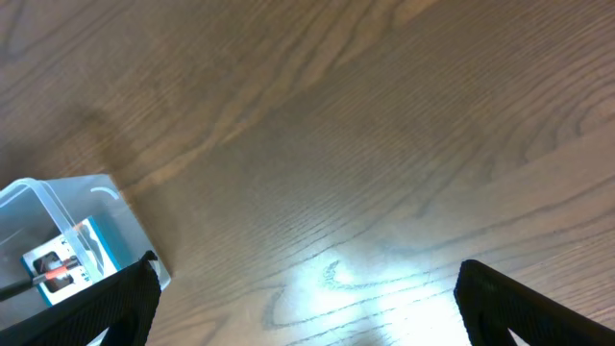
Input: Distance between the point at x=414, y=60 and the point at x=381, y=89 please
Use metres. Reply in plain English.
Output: I'd say 0.042 m.
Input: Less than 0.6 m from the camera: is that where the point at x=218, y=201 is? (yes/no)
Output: yes
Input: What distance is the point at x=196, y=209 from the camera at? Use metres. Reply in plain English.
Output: Maybe 0.378 m.
